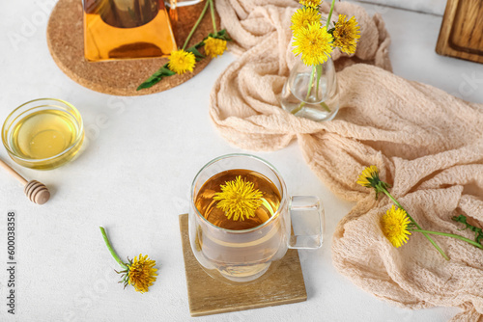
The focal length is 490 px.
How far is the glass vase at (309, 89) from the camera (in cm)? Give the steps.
Edges: (329, 58), (328, 120)
Physical size ≈ 9.0 cm
Apparent size = sqrt((329 - 328)^2 + (120 - 58)^2) = 62 px
Distance = focal length * physical size / apparent size = 490 * 9.0 / 62 = 71.1 cm
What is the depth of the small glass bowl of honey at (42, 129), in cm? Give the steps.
Edges: (1, 133), (84, 133)
Physical size ≈ 12.3 cm
Apparent size = 84 - 1 = 83 px
Distance = focal length * physical size / apparent size = 490 * 12.3 / 83 = 72.6 cm
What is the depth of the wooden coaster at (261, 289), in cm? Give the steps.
Edges: (184, 265), (301, 265)
Physical size ≈ 14.6 cm
Apparent size = 301 - 184 = 117 px
Distance = focal length * physical size / apparent size = 490 * 14.6 / 117 = 61.1 cm
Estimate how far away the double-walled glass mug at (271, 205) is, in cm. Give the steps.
Edges: (188, 217), (323, 217)
Physical size ≈ 14.9 cm
Apparent size = 323 - 188 = 135 px
Distance = focal length * physical size / apparent size = 490 * 14.9 / 135 = 54.1 cm
